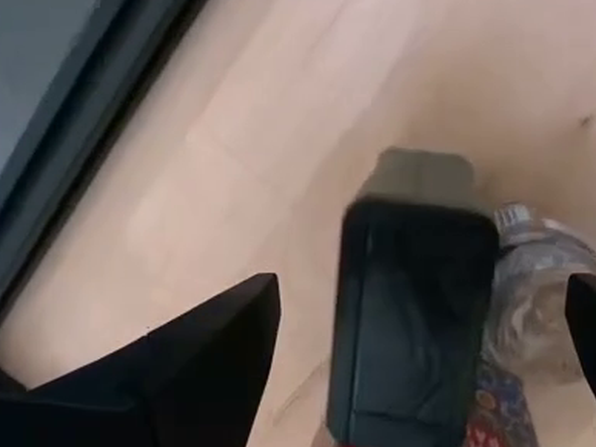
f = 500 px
> From where the camera stands, is the upright dark block seen at (410, 319) or point (541, 233) closer?
the upright dark block seen at (410, 319)
> which one is more distant point (151, 31) or point (39, 216)
point (39, 216)
> If I'm looking through this camera, how far away is point (370, 3)? (in cm)
15.8 cm
